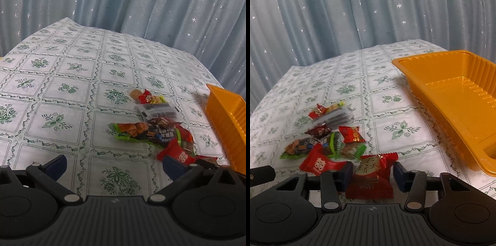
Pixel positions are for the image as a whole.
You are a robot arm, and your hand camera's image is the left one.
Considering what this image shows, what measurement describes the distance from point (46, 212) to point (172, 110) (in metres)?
0.278

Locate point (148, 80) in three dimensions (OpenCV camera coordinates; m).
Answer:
(0.067, -0.112, 0.372)

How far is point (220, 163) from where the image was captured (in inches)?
9.81

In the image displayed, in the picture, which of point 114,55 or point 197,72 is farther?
point 197,72

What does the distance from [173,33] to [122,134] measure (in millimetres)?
802

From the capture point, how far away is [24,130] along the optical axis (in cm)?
18.8

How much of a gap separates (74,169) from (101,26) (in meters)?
0.788

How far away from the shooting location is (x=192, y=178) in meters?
0.077

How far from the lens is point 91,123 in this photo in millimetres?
234

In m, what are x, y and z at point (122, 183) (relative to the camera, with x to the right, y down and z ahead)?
(0.000, 0.080, 0.183)

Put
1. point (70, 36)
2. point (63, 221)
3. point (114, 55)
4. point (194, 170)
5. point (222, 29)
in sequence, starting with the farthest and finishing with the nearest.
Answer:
point (222, 29)
point (70, 36)
point (114, 55)
point (194, 170)
point (63, 221)

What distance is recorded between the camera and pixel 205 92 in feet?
1.453

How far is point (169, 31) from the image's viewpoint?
2.357ft

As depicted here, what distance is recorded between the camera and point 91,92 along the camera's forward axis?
0.928ft

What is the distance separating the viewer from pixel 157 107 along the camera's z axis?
0.274 metres

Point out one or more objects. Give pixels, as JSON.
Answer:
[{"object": "orange plastic tray", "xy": [236, 124]}]

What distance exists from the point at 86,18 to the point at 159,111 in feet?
2.258

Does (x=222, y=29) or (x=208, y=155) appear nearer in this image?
(x=208, y=155)
